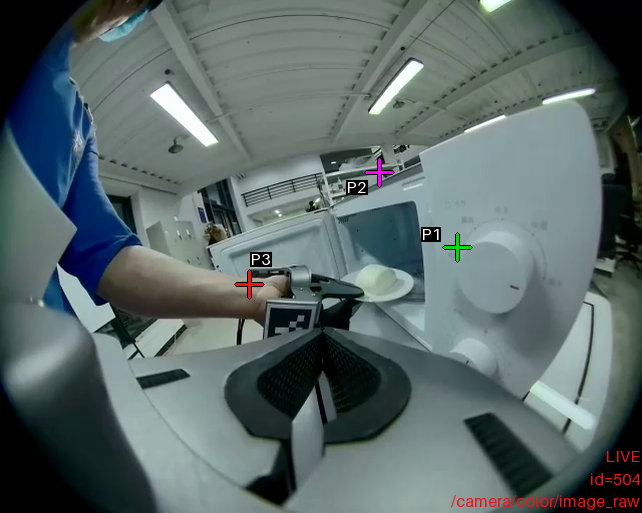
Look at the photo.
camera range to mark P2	3192 mm.
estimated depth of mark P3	179 mm.
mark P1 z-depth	79 mm.
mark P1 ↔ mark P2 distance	3867 mm.
